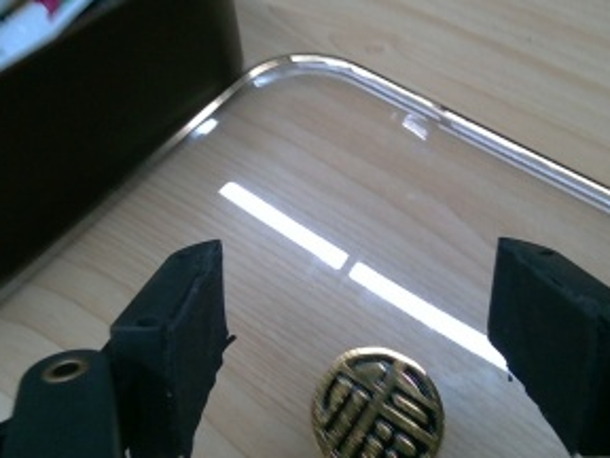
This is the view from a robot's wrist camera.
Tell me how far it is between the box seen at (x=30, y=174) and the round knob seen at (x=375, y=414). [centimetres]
12.9
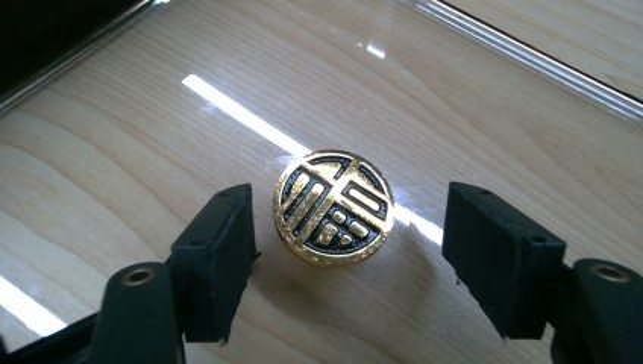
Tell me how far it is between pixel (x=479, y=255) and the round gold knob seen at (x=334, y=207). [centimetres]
4.8
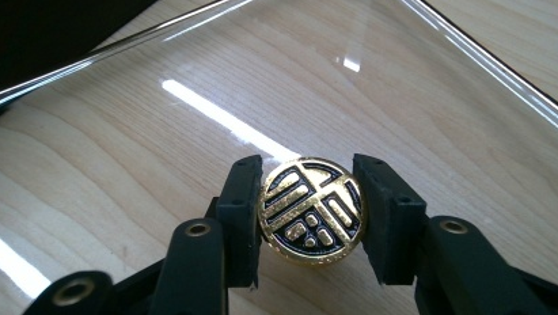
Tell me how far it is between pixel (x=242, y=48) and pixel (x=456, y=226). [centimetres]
14.0
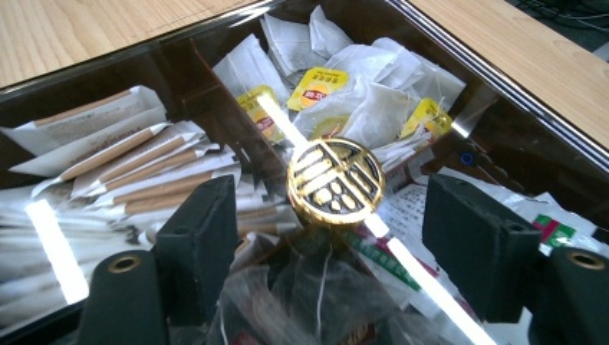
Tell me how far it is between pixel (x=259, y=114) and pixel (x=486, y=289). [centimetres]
12.8
